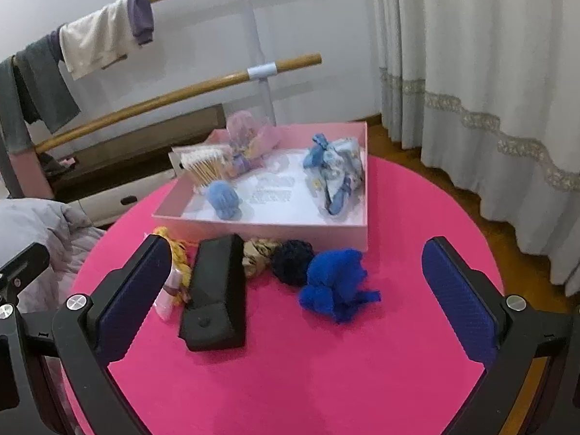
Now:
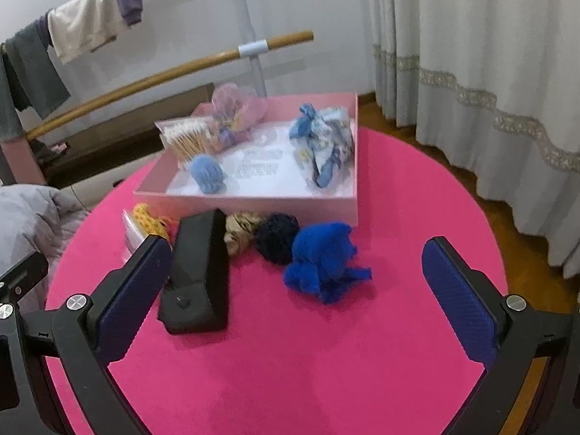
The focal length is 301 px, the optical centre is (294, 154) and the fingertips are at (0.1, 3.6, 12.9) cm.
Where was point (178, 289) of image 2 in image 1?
[198, 308]
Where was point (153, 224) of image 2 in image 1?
[173, 247]
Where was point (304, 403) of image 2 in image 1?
[317, 413]
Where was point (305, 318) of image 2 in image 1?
[319, 337]
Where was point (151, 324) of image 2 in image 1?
[171, 339]
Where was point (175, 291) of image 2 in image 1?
[196, 310]
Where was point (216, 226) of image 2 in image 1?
[234, 251]
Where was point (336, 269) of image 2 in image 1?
[348, 293]
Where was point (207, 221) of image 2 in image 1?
[226, 245]
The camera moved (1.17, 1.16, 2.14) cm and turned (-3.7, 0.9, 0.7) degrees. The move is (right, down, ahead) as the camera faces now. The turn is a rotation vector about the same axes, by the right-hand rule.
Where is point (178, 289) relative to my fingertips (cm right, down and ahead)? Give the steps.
Same point in image 1: (198, 308)
Lens distortion: too large to triangulate
Depth: about 25.2 cm
Right of the camera: about -11.1 cm
Down from the camera: about 12.9 cm
From the fingertips = (right, down, depth) - fingertips = (-11.1, 12.9, 25.2) - (0.1, 3.6, 12.9) = (-11.2, 9.3, 12.3) cm
Between the fingers? no
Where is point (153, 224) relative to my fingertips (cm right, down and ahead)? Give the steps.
Same point in image 1: (173, 247)
Lens distortion: too large to triangulate
Depth: about 30.9 cm
Right of the camera: about -16.0 cm
Down from the camera: about 7.9 cm
From the fingertips = (right, down, depth) - fingertips = (-16.0, 7.9, 30.9) - (0.1, 3.6, 12.9) = (-16.1, 4.3, 18.0) cm
Between the fingers? no
